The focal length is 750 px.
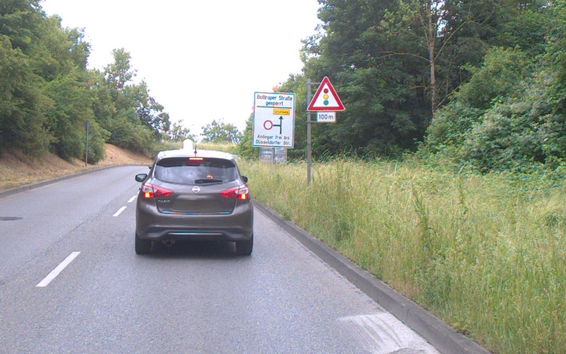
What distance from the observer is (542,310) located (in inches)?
204

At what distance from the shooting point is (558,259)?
5210 millimetres

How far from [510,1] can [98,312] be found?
40080 mm

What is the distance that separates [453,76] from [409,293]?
97.7 ft

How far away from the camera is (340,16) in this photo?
37.5m

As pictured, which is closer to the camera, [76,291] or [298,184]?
[76,291]

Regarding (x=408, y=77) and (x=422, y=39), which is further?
(x=408, y=77)

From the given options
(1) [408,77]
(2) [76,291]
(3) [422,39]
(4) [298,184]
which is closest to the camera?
(2) [76,291]

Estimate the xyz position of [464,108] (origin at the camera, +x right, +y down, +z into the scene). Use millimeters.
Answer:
(6897, -2512, 28877)

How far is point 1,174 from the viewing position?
28.7 metres

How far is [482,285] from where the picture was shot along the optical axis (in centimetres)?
640

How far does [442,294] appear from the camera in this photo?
683 centimetres

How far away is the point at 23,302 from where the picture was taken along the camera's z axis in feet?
24.5

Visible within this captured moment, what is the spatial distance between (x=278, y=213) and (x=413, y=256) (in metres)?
9.83

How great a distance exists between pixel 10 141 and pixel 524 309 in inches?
1375

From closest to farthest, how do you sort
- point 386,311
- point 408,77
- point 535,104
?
point 386,311
point 535,104
point 408,77

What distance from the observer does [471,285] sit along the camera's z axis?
635 cm

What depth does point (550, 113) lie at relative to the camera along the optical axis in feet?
72.3

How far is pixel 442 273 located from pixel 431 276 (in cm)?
22

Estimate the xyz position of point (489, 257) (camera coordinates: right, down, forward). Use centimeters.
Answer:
(191, 71, 706)

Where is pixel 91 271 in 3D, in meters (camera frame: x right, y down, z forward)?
(-2.44, 1.15, 9.44)

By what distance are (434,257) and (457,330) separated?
4.24 ft

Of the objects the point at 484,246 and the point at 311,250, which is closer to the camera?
the point at 484,246
